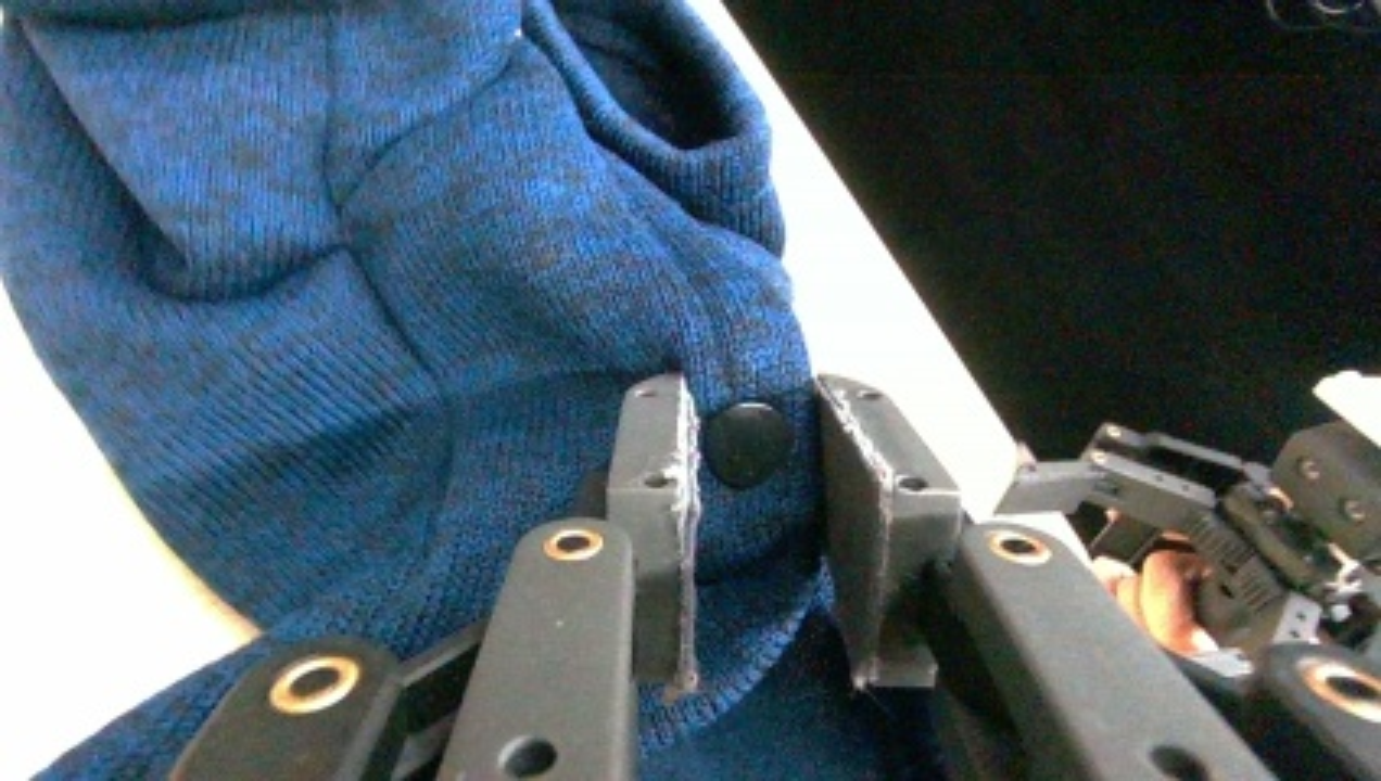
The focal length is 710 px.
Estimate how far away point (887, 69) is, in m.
1.15
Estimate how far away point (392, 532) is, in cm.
13.6
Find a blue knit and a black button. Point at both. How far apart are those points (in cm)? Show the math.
Blue knit: pixel (327, 327), depth ≈ 14.9 cm
Black button: pixel (750, 444), depth ≈ 10.9 cm
Gap across the image ≈ 8.9 cm
Depth gap = 14.9 − 10.9 = 4.0 cm
Total distance = √(gap across the image² + depth gap²) = √(8.9² + 4.0²) = 9.8 cm
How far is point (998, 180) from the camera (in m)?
1.14
